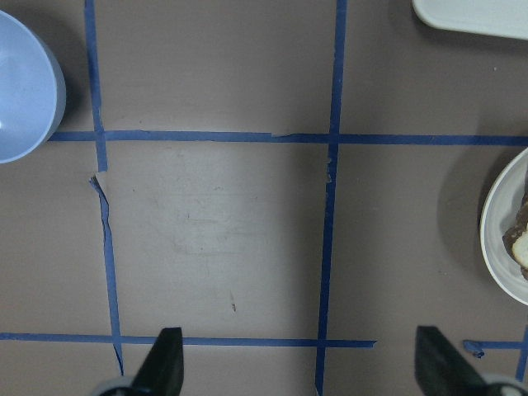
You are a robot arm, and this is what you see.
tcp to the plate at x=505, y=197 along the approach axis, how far 25.0 centimeters forward.
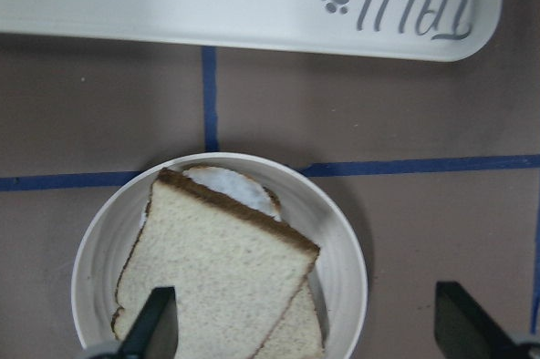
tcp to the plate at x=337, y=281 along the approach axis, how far 13.9 centimeters forward.
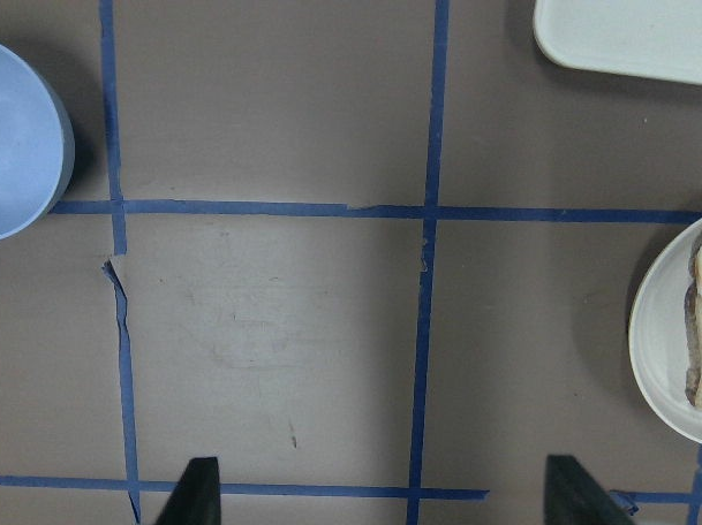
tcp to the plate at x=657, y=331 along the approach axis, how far 26.6 centimeters forward.
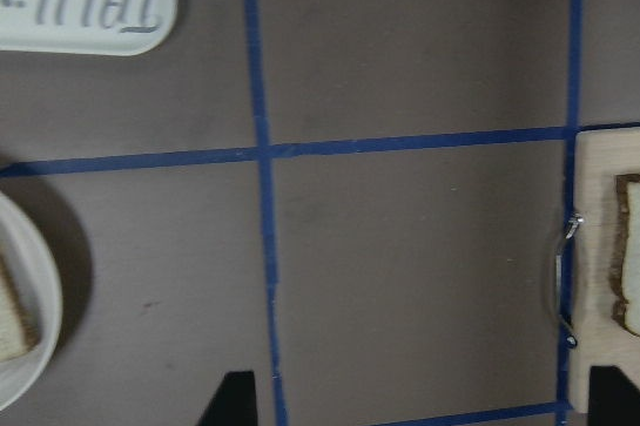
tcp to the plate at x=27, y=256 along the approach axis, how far 23.2 centimeters forward.
